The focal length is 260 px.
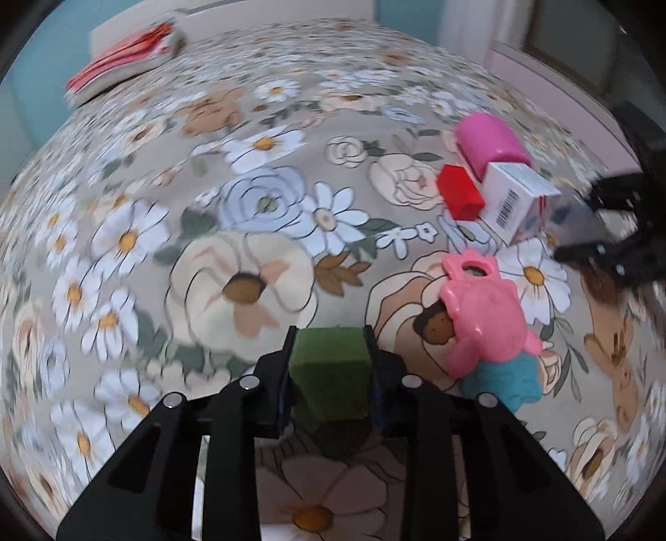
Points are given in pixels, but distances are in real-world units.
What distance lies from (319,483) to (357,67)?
1.822ft

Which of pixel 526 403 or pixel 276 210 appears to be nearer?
pixel 526 403

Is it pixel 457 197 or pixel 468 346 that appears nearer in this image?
pixel 468 346

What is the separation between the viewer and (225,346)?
0.113 meters

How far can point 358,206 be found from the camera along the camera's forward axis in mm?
163

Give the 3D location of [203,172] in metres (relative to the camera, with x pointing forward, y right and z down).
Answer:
(0.181, -0.105, -0.083)

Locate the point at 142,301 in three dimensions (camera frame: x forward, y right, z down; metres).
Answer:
(0.121, -0.111, 0.017)

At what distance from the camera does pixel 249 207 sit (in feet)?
0.525

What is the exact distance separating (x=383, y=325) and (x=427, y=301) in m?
0.029

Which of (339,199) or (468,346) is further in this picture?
(339,199)

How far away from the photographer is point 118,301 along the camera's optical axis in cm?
11.9

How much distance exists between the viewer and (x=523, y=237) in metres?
0.151

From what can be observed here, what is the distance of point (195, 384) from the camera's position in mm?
101

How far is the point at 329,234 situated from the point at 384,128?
0.144 metres

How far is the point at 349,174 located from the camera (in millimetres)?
178

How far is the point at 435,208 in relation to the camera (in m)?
0.165

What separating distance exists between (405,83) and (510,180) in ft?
1.019

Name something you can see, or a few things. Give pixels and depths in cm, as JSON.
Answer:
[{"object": "floral bedspread", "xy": [208, 258], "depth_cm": 13.8}, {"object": "white carton", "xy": [514, 198], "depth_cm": 13.3}, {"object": "red block", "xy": [460, 192], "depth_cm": 15.3}, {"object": "green foam block", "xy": [331, 377], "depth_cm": 8.5}, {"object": "pink plastic toy", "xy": [485, 318], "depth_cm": 11.3}]
